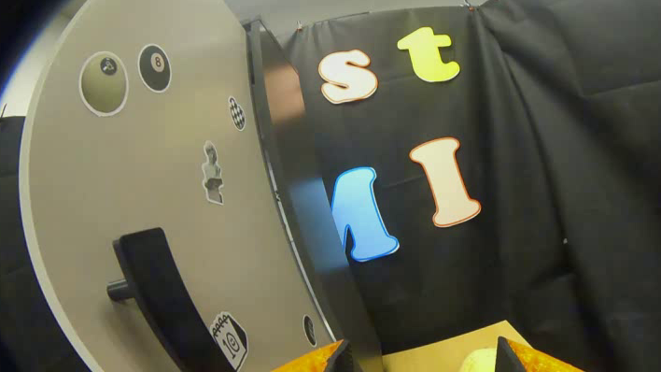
Q1. camera to the spot at column 352, row 121 distance pls
Measure in centimeters.
A1. ~95.3 centimeters

Q2. Is the distance from the camera to the spot at column 308, row 21 smaller than the distance from the camera to the spot at column 444, row 325?
A2. No

Q3. What's the distance to the spot at column 618, row 225 from the camera position? Measure in centimeters.
A3. ~50.4 centimeters

Q4. which of the spot at column 340, row 321 and the spot at column 438, row 66 does the camera see from farther away
A4. The spot at column 438, row 66

